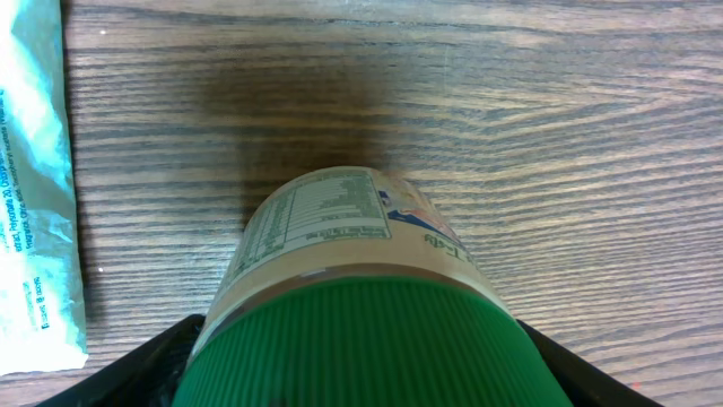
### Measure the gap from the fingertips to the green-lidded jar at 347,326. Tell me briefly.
The distance from the fingertips to the green-lidded jar at 347,326 is 4.3 cm.

